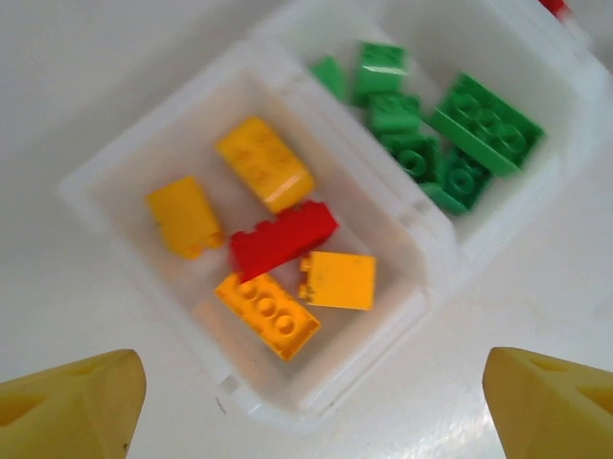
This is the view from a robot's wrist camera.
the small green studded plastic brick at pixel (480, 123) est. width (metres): 0.036
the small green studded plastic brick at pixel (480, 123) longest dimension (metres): 0.060
